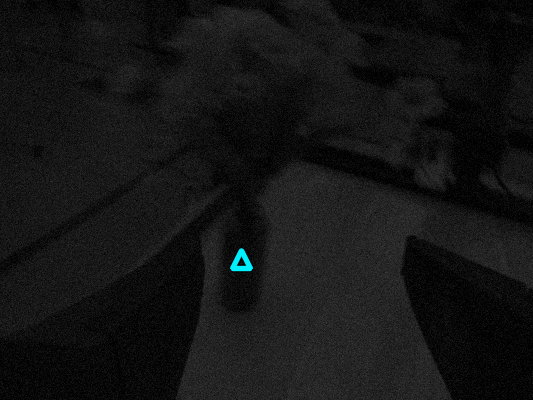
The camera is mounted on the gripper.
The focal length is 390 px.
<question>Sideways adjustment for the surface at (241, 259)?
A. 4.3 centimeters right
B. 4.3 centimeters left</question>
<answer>B. 4.3 centimeters left</answer>
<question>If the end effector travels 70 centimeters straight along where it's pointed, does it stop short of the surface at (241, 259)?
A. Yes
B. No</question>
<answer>B. No</answer>
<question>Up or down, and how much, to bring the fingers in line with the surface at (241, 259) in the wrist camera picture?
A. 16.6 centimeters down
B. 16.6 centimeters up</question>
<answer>A. 16.6 centimeters down</answer>
